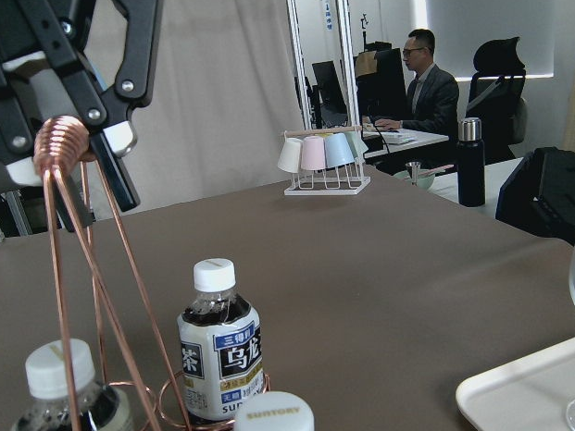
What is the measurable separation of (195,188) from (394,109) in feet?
3.514

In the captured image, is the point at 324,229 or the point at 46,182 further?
the point at 324,229

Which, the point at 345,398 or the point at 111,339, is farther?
the point at 111,339

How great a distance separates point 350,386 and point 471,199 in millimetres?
895

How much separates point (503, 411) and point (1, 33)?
485 millimetres

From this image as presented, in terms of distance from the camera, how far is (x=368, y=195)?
3.755ft

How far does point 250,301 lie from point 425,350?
0.295m

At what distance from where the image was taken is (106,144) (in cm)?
19.9

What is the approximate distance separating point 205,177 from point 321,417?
164.3 cm

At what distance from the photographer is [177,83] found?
1.866 meters

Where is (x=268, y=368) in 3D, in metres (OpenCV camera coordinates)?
(-0.023, 0.192, 0.535)

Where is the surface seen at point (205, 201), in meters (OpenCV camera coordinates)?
(-0.267, -0.046, 1.384)

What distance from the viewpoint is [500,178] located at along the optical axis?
1398 millimetres

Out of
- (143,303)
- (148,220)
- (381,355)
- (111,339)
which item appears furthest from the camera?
(148,220)

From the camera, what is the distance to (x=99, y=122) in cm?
19.5

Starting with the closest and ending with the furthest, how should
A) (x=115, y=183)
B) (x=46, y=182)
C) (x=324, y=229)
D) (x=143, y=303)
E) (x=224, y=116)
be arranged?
(x=46, y=182), (x=115, y=183), (x=143, y=303), (x=324, y=229), (x=224, y=116)

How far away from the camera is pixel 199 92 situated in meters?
1.896

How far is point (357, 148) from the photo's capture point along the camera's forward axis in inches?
47.70

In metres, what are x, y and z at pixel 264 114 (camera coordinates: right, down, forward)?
(-0.106, -0.465, 1.960)

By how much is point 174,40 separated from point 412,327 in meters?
1.672

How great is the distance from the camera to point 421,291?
25.39 inches

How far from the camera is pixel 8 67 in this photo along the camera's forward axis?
18.8cm

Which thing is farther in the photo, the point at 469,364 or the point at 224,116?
the point at 224,116
